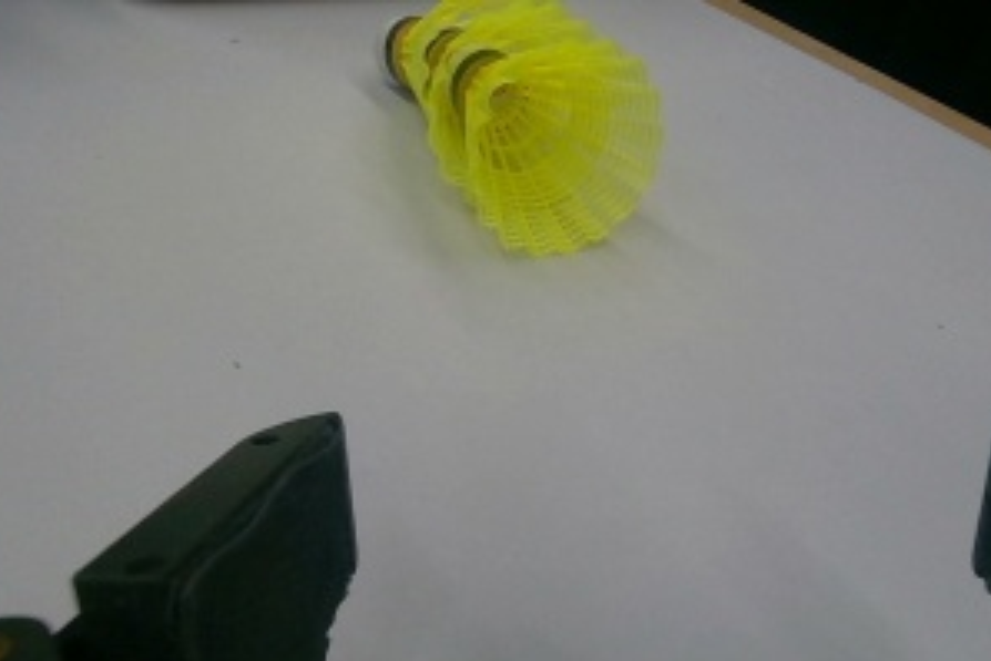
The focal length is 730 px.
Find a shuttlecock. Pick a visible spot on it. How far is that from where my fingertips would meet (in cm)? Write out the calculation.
Where the fingertips would meet: at (657, 440), depth ≈ 11.2 cm
Shuttlecock: at (540, 117), depth ≈ 23.8 cm
Forward = object depth − fingertip depth = 23.8 − 11.2 = 12.6 cm
Right of the fingertips ≈ -2.9 cm
Down from the fingertips ≈ -9.9 cm
Distance = √(forward² + right² + down²) = √(12.6² + (-2.9)² + (-9.9)²) = 16.3 cm
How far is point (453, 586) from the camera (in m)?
0.143
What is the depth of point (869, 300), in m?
0.248
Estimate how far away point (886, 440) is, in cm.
19.9
